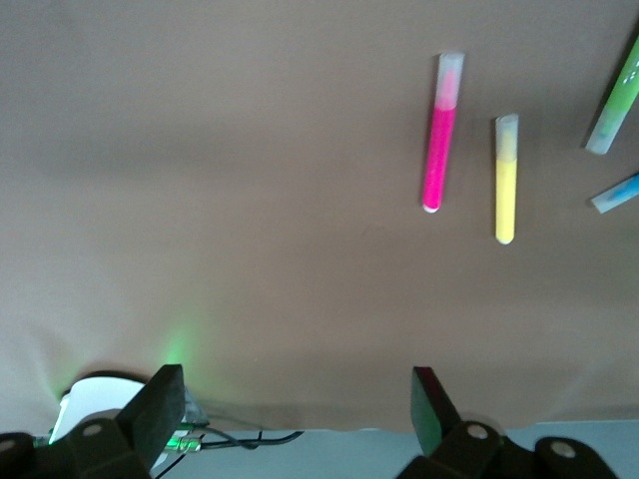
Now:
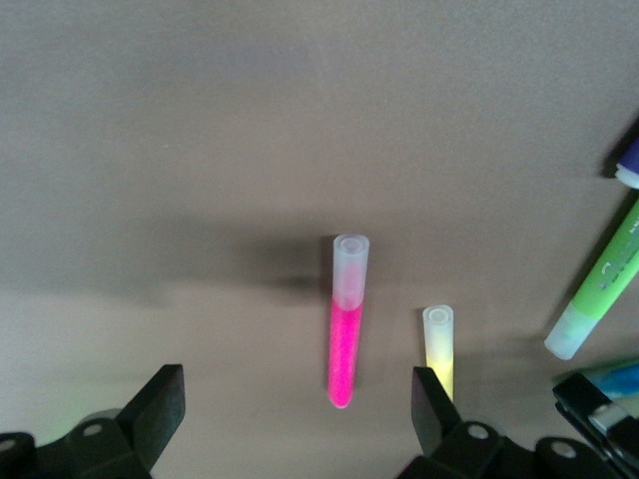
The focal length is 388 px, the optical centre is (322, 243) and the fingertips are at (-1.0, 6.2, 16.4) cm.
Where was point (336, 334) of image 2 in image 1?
[436, 136]
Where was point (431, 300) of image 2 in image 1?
[503, 110]
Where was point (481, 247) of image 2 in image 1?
[540, 60]
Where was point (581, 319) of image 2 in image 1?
[614, 115]
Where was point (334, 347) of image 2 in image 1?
[433, 150]
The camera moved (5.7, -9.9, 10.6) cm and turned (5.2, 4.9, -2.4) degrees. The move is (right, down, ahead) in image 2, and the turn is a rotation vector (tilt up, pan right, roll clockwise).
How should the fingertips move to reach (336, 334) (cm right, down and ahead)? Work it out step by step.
In image 1: (436, 136)
Lens distortion: small
Without the rotation = (436, 136) rotated by (-5.2, -4.9, 2.4) degrees = (402, 179)
Parallax in y = 179 - 334 = -155 px
Pixels from centre = 179 - 243 = -64 px
Depth = (focal length * move down - pixels from centre * move ahead) / parallax = (388 * (-9.9) - (-64) * 10.6) / (-155) = (-3841.2 - (-678.4)) / (-155) = -3162.8 / (-155) = 20.4 cm
Right of the camera = (x - centre x) * depth / focal length = (336 - 322) * 20.4 / 388 = 0.7 cm
Down from the camera = (y - centre y) * depth / focal length = (334 - 243) * 20.4 / 388 = 4.8 cm
Offset = (right, down, depth) - fingertips = (0.7, 4.8, 20.4) - (-1.0, 6.2, 16.4) = (1.7, -1.4, 4.0) cm
Would the fingertips close on that exact spot? no
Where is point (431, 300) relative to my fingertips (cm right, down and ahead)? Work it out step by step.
In image 1: (503, 110)
Lens distortion: small
Without the rotation = (503, 110) rotated by (-5.2, -4.9, 2.4) degrees = (464, 159)
Parallax in y = 159 - 300 = -141 px
Pixels from centre = 159 - 243 = -84 px
Depth = (focal length * move down - pixels from centre * move ahead) / parallax = (388 * (-9.9) - (-84) * 10.6) / (-141) = (-3841.2 - (-890.4)) / (-141) = -2950.8 / (-141) = 20.9 cm
Right of the camera = (x - centre x) * depth / focal length = (431 - 322) * 20.9 / 388 = 5.9 cm
Down from the camera = (y - centre y) * depth / focal length = (300 - 243) * 20.9 / 388 = 3.1 cm
Offset = (right, down, depth) - fingertips = (5.9, 3.1, 20.9) - (-1.0, 6.2, 16.4) = (6.9, -3.1, 4.5) cm
Would the fingertips close on that exact spot? no
